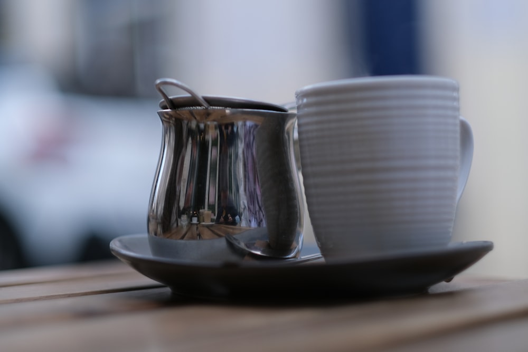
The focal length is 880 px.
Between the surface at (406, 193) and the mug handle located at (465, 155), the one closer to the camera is the surface at (406, 193).
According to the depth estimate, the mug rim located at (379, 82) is 45.1 cm from the camera.
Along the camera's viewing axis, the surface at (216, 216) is 47.8 cm out.
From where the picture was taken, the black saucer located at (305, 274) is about 39.9 cm away.
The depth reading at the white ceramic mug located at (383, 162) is 45.1 cm.
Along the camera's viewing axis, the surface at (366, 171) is 45.3 cm out.
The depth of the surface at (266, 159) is 50.6 cm.
